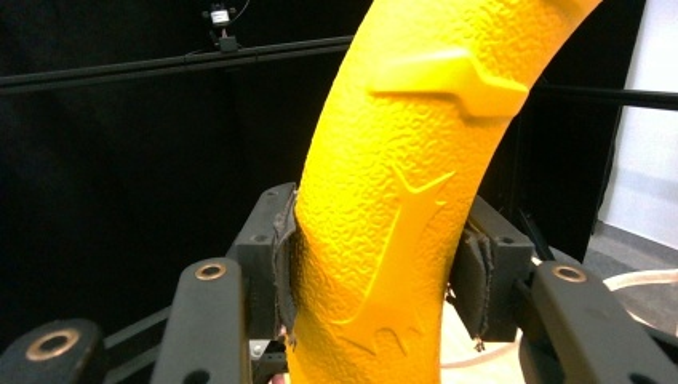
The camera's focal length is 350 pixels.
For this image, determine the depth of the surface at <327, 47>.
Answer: Maybe 991 mm.
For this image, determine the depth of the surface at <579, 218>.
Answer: Maybe 1276 mm.
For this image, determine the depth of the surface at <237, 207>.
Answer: Maybe 1153 mm.
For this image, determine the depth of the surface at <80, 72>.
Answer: Maybe 803 mm.
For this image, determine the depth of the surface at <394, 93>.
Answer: Maybe 66 mm.
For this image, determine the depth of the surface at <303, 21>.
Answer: Maybe 1015 mm.
